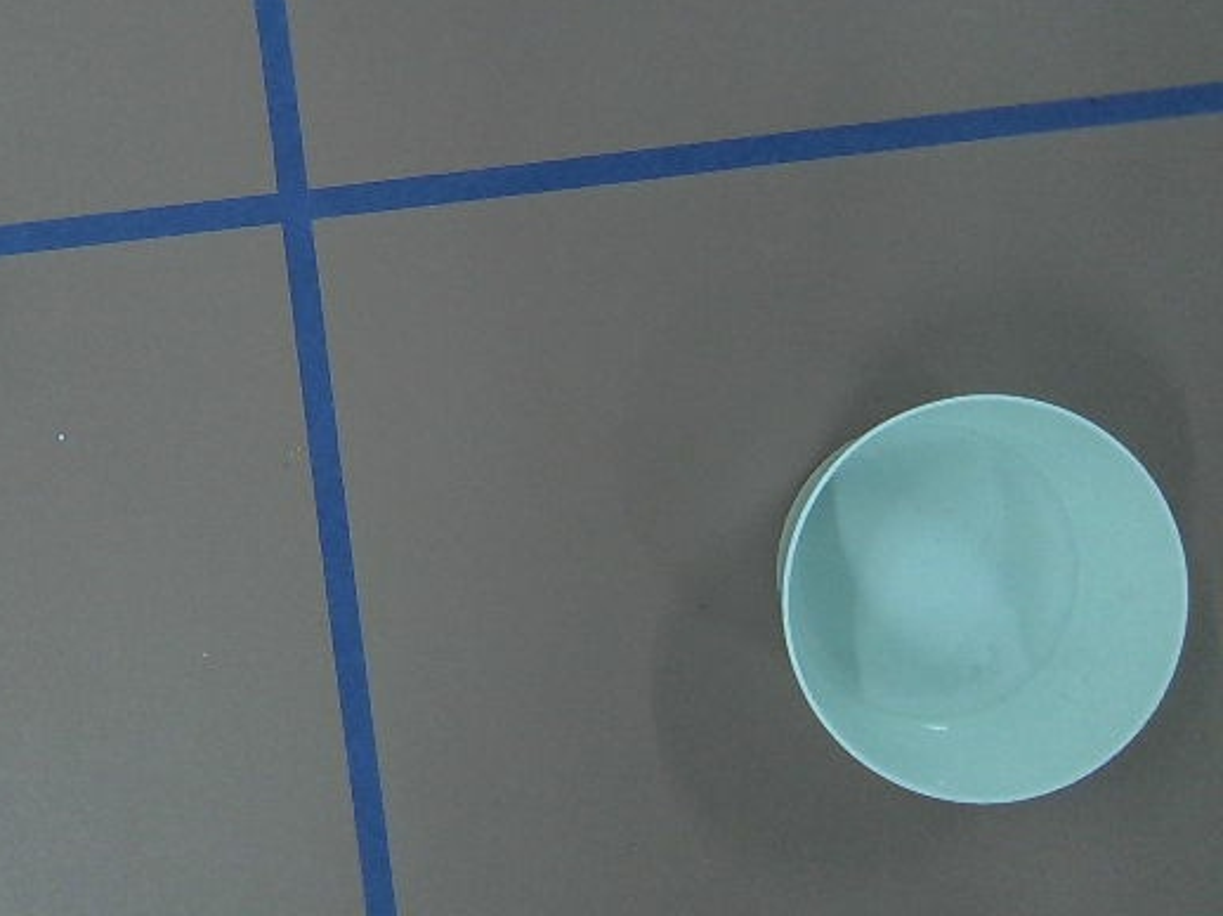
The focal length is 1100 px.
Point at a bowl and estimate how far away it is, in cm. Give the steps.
Pixel: (983, 560)
Opposite edges: (782, 598), (1186, 598)
Apparent size = 1186 - 782 = 404 px
Physical size ≈ 12.7 cm
Distance = focal length · physical size / apparent size = 1100 · 12.7 / 404 = 34.6 cm
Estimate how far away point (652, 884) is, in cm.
37.6
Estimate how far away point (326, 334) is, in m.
0.373
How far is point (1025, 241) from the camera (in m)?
0.373
